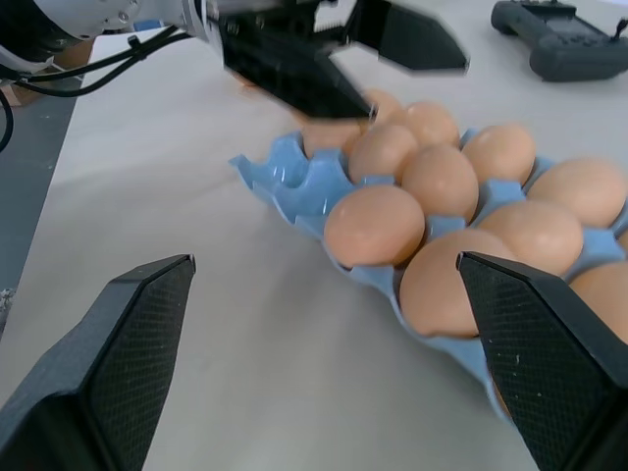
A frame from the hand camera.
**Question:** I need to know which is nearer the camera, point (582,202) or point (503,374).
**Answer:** Measured from the camera, the closer of point (582,202) and point (503,374) is point (503,374).

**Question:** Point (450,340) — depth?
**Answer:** The estimated depth of point (450,340) from the camera is 14.8 centimetres.

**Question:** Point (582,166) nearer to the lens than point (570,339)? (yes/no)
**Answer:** no

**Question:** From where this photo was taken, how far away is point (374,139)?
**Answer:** From where the picture was taken, point (374,139) is about 20.9 centimetres away.

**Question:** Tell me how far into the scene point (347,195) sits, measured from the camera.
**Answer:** Point (347,195) sits 20.5 centimetres from the camera.

